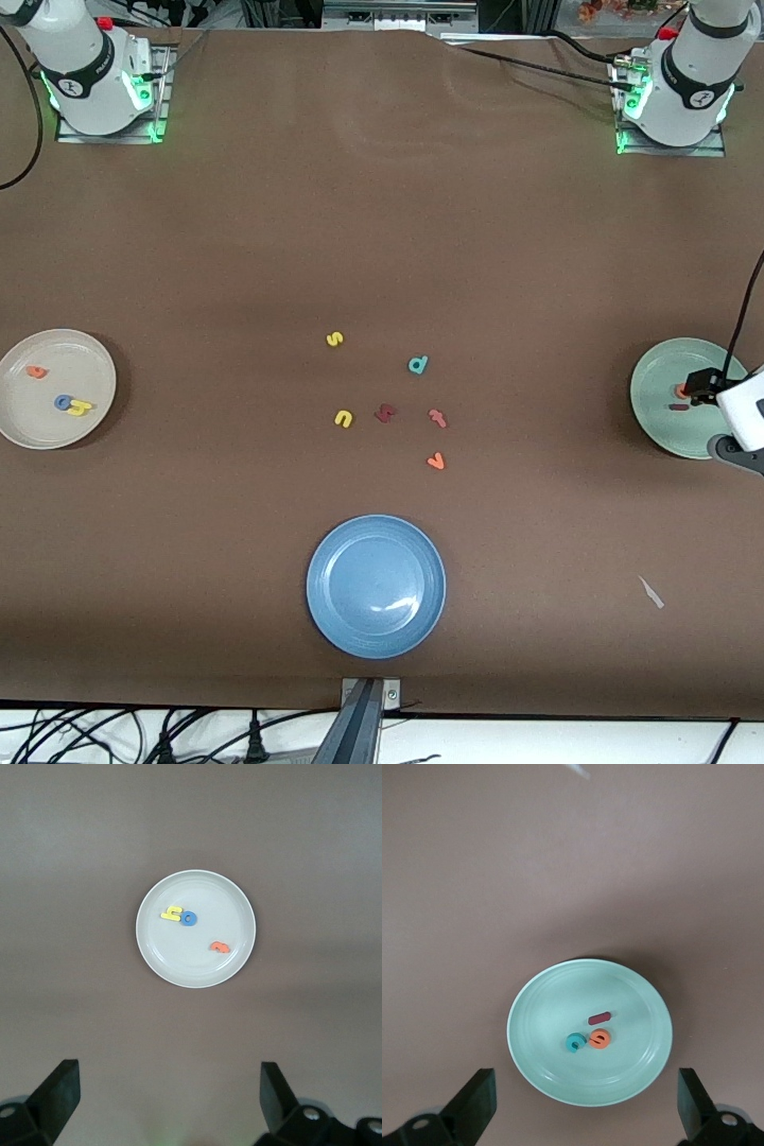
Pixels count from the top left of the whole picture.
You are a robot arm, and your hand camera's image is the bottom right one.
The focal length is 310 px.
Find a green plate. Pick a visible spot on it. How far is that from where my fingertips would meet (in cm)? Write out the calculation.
Where the fingertips would meet: pixel (587, 1075), depth ≈ 16.4 cm
Green plate: pixel (529, 1038), depth ≈ 38.0 cm
Ahead = object depth − fingertip depth = 38.0 − 16.4 = 21.6 cm
Right of the fingertips ≈ -8.5 cm
Down from the fingertips ≈ 3.7 cm
Straight-line distance = √(ahead² + right² + down²) = √(21.6² + (-8.5)² + 3.7²) = 23.5 cm
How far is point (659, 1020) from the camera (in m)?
0.368
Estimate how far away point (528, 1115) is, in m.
0.425
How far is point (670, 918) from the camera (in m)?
0.352
